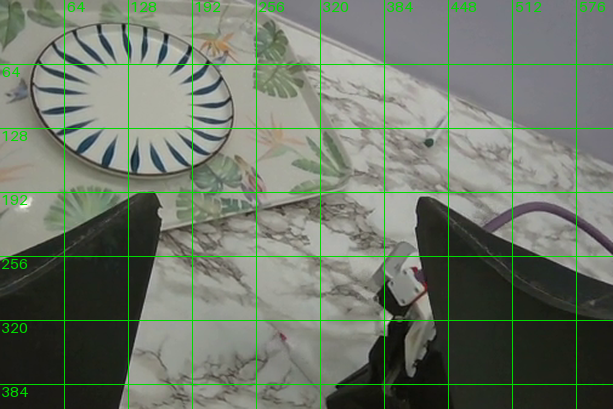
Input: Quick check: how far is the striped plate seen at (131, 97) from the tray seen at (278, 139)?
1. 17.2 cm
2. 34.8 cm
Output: 1
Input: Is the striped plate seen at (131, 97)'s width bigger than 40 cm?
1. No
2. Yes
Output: 1
